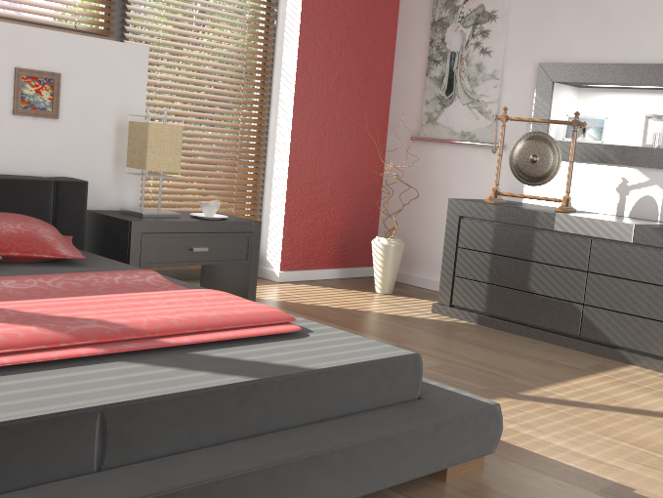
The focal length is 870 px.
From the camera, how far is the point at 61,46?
3884 millimetres

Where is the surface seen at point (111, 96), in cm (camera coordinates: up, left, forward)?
(71, 101, 408)

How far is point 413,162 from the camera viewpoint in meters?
4.89

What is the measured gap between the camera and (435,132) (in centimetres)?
520

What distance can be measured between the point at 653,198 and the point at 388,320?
145 cm

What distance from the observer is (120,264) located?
3302 mm

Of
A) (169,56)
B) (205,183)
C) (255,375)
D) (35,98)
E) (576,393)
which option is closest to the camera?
(255,375)

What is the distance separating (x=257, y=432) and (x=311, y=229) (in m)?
3.32

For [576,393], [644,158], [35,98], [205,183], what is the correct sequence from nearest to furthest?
[576,393], [35,98], [644,158], [205,183]

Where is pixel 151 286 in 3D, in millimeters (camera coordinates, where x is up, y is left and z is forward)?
(-117, 559, 2750)

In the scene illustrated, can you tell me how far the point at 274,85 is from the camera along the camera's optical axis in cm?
507

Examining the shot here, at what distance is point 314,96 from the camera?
5055 millimetres

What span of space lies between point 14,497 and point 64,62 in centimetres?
277

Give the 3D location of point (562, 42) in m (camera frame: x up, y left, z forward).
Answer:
(1.11, -1.24, 4.57)

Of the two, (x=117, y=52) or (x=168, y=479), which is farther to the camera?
(x=117, y=52)

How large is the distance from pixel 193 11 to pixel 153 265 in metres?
1.59

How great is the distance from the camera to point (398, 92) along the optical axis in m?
5.43

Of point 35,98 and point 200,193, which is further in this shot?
point 200,193

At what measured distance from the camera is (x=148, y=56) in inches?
164

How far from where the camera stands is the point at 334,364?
6.84 ft

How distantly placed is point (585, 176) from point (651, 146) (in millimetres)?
364

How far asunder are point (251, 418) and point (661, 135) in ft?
10.7

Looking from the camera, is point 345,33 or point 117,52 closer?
point 117,52
